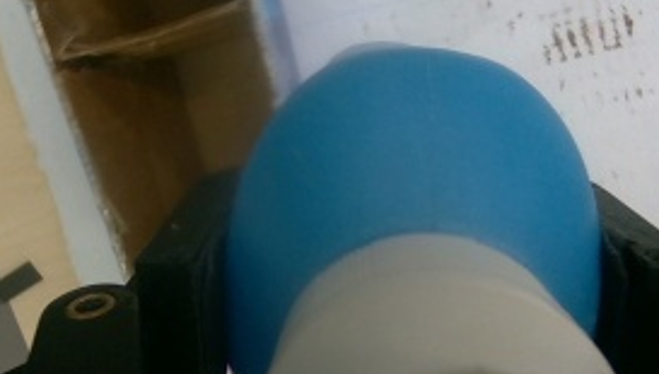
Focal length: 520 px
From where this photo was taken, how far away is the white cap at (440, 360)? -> 5.3 centimetres.
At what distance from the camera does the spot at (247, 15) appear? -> 25.4 centimetres.
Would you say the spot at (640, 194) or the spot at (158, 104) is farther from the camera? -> The spot at (640, 194).
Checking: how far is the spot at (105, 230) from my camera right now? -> 43.8 centimetres.
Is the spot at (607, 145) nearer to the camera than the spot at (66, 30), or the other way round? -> The spot at (66, 30).
